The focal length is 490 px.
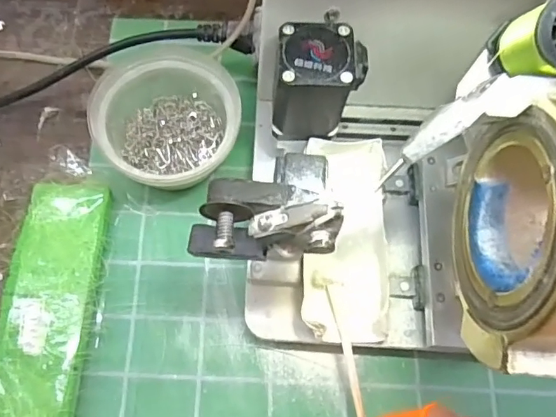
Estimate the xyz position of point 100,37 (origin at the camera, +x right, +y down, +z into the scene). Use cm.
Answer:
(-14.7, -14.1, 40.5)

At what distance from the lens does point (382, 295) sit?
0.313 m

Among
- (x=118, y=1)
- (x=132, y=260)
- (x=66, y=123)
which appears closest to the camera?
(x=132, y=260)

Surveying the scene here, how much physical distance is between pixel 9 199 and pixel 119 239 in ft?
0.297

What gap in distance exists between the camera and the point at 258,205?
8.47 inches

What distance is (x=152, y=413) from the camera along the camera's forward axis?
0.297m

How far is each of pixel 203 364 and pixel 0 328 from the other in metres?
0.134

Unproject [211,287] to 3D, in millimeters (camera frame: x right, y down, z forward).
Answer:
(-46, 55, 333)

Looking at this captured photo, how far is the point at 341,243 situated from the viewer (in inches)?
13.00

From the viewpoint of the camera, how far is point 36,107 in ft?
1.228

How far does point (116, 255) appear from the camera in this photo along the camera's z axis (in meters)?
0.332

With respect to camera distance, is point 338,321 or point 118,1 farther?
point 118,1

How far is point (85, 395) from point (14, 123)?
21.6 centimetres

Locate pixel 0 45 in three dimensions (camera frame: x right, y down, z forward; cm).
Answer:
(-22.7, -13.4, 39.3)

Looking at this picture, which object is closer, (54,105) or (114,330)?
(114,330)

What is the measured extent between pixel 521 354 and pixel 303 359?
154mm

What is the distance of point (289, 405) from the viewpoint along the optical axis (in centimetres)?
30.7

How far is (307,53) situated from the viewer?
0.907ft

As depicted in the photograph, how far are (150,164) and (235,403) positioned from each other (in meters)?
0.171

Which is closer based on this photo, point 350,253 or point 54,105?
point 350,253

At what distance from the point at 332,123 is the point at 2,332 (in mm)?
248

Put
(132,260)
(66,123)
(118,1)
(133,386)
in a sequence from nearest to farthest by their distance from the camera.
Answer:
(133,386) < (132,260) < (66,123) < (118,1)

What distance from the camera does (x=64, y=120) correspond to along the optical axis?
0.377 m
